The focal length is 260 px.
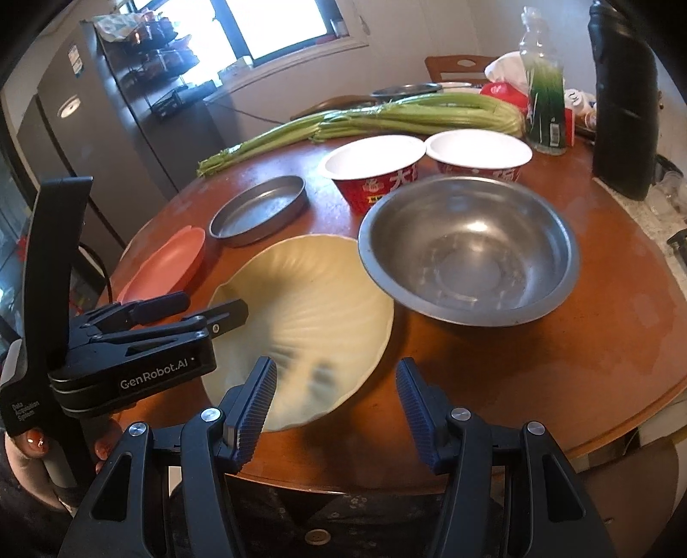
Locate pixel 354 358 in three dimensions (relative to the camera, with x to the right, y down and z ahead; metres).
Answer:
(0.009, 0.037, 0.148)

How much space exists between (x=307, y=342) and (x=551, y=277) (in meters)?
0.162

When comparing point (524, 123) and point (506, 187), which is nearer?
point (506, 187)

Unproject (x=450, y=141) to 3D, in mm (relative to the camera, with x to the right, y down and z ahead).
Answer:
(119, -162, 229)

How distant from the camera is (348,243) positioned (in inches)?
7.13

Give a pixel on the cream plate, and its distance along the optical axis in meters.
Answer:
(300, 317), 0.185 meters

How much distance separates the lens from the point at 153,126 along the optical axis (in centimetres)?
71.7

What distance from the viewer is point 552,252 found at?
12.9 cm

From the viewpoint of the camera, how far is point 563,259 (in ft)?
0.376

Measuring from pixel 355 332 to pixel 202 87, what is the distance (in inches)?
52.13

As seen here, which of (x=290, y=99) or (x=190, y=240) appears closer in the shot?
(x=190, y=240)

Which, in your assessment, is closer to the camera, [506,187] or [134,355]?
[134,355]

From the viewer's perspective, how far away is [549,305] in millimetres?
96

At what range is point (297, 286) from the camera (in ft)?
0.655

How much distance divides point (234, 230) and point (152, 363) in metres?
0.260

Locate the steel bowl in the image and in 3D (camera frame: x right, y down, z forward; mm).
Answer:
(468,248), at (102, -35, 188)

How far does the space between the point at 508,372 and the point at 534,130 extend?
13.86 inches

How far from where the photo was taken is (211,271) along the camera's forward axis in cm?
27.7

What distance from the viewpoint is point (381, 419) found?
0.434 feet
